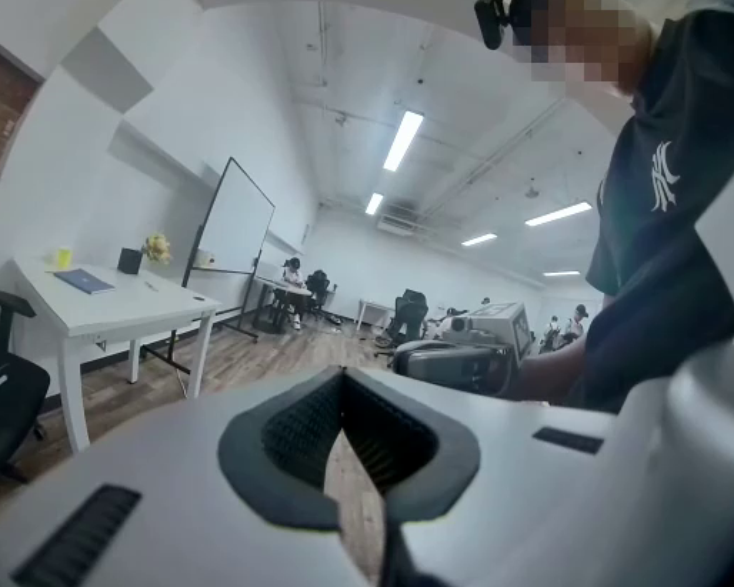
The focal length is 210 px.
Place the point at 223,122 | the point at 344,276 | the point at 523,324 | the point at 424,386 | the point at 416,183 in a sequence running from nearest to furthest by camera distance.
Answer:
1. the point at 424,386
2. the point at 523,324
3. the point at 223,122
4. the point at 416,183
5. the point at 344,276

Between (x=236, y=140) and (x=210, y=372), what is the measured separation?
203.1cm

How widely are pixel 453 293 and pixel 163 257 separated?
596.3 cm

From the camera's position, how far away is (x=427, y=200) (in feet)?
14.92

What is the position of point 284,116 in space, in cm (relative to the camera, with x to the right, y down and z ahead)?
(-97.6, -218.5, 200.1)

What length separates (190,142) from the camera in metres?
0.90

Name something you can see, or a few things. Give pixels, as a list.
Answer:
- desk (114, 312)

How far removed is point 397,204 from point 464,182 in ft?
6.48

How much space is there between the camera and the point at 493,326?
25.7 cm

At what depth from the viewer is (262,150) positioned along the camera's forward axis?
1.85 metres

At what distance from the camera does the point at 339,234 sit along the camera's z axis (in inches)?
218.17

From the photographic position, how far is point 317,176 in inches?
167.18

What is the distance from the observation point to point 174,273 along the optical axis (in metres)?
1.39

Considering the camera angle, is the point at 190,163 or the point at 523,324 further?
the point at 190,163

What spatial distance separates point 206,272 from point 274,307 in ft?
6.41

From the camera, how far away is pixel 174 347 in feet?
5.08

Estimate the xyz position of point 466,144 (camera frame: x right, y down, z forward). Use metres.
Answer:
(1.498, -2.083, 2.565)
